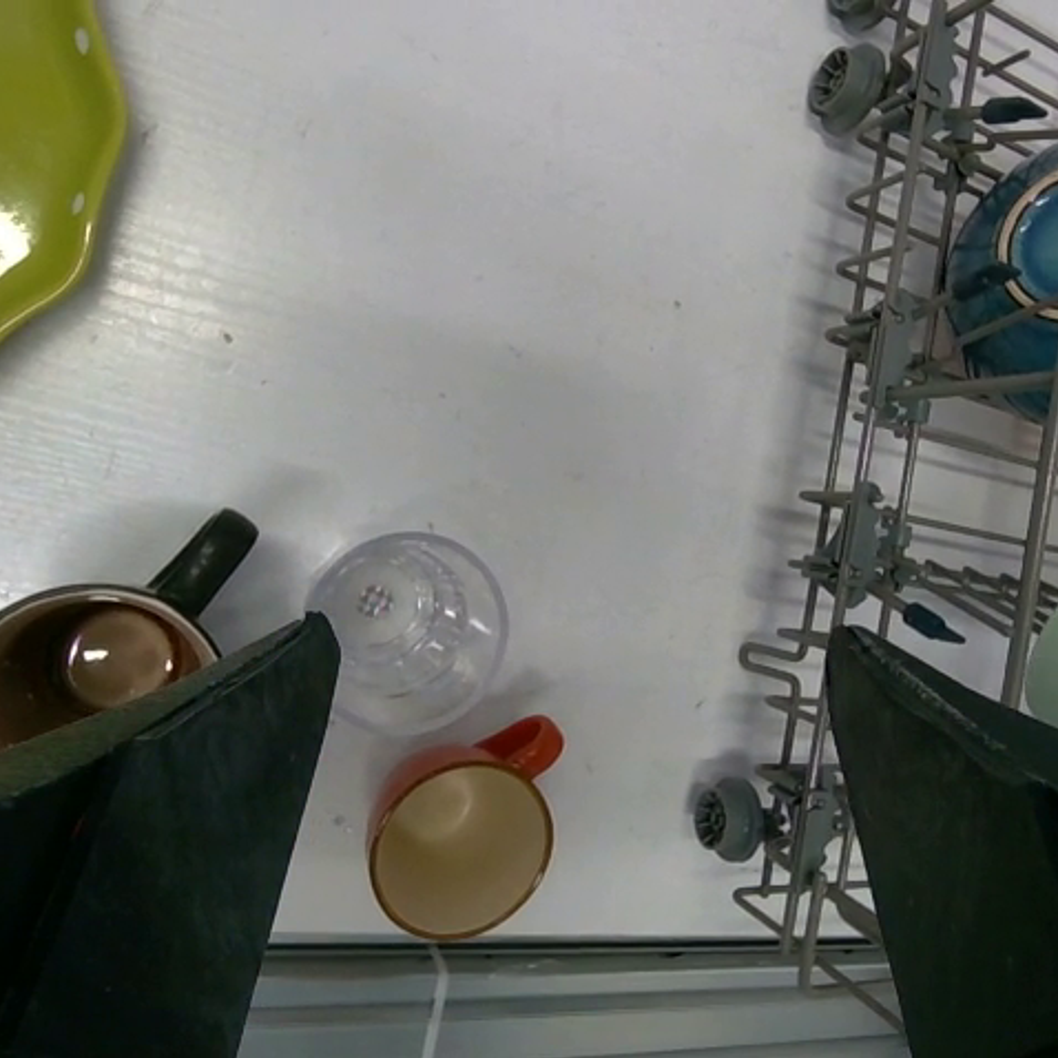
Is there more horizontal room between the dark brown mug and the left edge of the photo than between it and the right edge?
no
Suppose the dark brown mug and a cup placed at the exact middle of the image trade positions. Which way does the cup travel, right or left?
left
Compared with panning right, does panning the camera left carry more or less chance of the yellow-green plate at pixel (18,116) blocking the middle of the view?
more
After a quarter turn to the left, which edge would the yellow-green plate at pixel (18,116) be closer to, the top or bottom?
bottom
